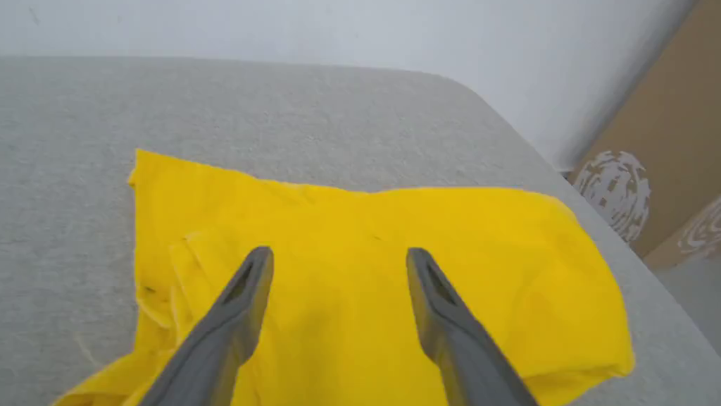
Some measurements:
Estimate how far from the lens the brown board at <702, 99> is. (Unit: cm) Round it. Around 60 cm.
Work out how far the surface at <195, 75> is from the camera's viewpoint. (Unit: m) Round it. Around 0.36 m.
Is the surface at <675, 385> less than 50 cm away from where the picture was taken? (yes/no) Yes.
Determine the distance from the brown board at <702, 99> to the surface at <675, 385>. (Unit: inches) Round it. Around 24 in.
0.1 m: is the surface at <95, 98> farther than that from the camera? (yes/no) Yes.
